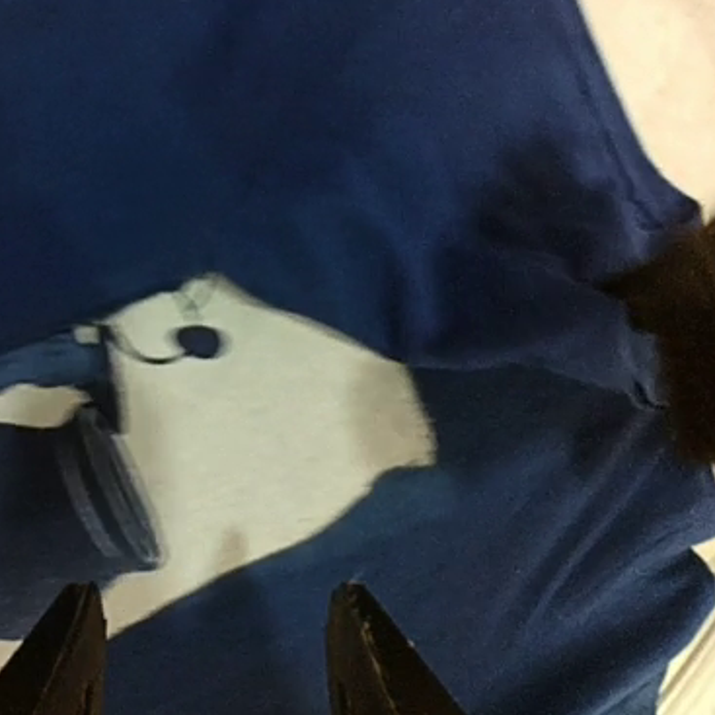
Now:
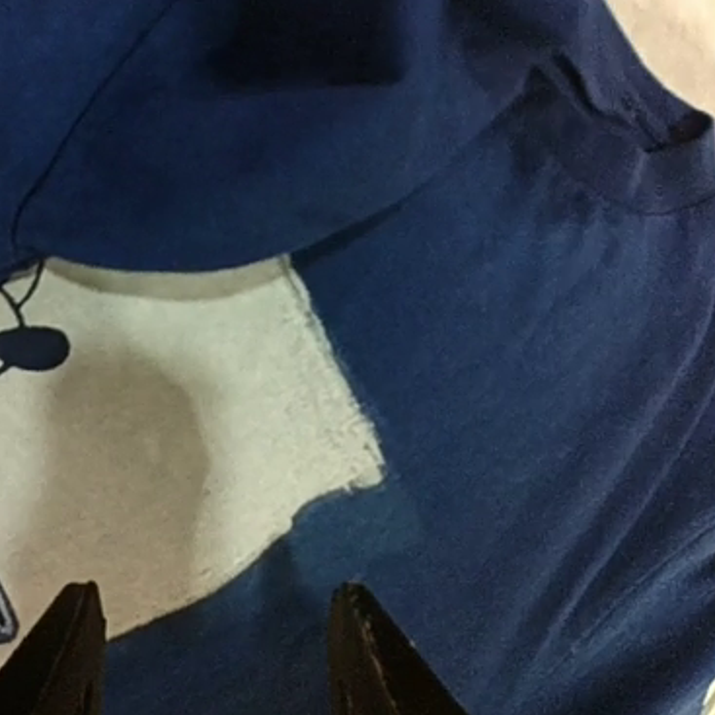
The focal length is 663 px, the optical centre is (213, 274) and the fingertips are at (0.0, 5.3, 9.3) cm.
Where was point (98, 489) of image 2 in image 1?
[236, 453]
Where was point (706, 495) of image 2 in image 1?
[669, 504]
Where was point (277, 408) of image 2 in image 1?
[365, 402]
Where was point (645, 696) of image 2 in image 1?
[614, 663]
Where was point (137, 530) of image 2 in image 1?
[260, 486]
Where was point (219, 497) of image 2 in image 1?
[319, 464]
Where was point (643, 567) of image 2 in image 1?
[618, 556]
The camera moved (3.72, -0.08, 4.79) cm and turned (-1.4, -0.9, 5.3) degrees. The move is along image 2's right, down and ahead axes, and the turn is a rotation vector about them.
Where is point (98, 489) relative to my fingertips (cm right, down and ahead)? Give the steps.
Same point in image 1: (236, 453)
Lens distortion: small
Corrected for the turn = (236, 453) rotated by (1.4, 0.9, -5.3) degrees = (262, 433)
Shift in x = 262 − 98 = 164 px
Pixels from centre = 262 − 213 = 49 px
Depth = (focal length × move right − pixels from centre × move ahead) ÷ shift = (663 × 3.72 − 49 × 4.79) ÷ 164 = (2466.36 − 234.71) ÷ 164 = 2231.65 ÷ 164 = 13.6 cm
Right of the camera ≈ -2.5 cm
Down from the camera ≈ 4.7 cm
From the fingertips = (right, down, depth) − fingertips = (-2.5, 4.7, 13.6) − (0.0, 5.3, 9.3) = (-2.5, -0.6, 4.3) cm
Would the fingertips close on that exact spot? no
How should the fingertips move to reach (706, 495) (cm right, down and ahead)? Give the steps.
Same point in image 1: (669, 504)
Lens distortion: large, but it has little effect on this depth
Corrected for the turn = (669, 504) rotated by (1.4, 0.9, -5.3) degrees = (700, 445)
Shift in y = 445 − 495 = -50 px
Pixels from centre = 445 − 274 = 171 px
Depth = (focal length × move down − pixels from centre × move ahead) ÷ shift = (663 × (-0.08) − 171 × 4.79) ÷ (-50) = (-53.04 − 819.09) ÷ (-50) = -872.13 ÷ (-50) = 17.4 cm
Right of the camera ≈ 16.8 cm
Down from the camera ≈ 7.5 cm
From the fingertips = (right, down, depth) − fingertips = (16.8, 7.5, 17.4) − (0.0, 5.3, 9.3) = (16.8, 2.2, 8.1) cm
Would the fingertips close on that exact spot? no
